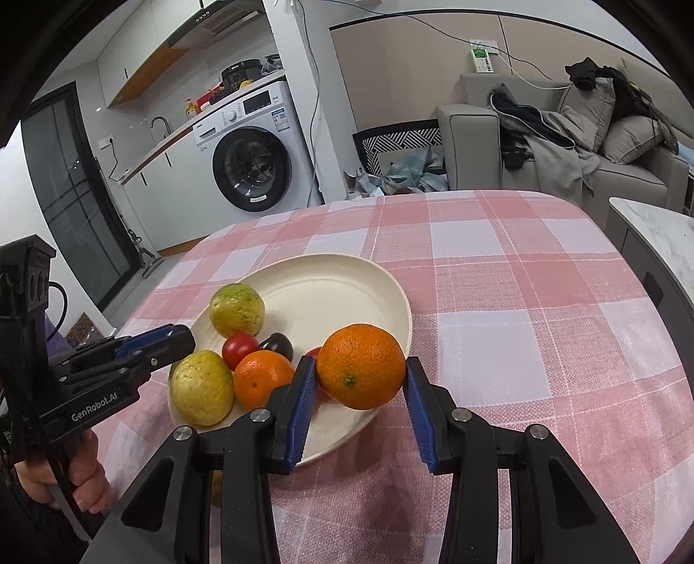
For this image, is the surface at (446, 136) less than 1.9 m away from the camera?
yes
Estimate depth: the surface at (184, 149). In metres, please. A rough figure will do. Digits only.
1.19
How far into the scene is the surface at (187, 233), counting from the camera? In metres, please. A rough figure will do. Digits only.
1.69
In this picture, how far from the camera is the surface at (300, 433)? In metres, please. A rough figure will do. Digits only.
0.08
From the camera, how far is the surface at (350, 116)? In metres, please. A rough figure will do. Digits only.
1.31
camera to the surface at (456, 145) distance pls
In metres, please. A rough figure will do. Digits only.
0.78
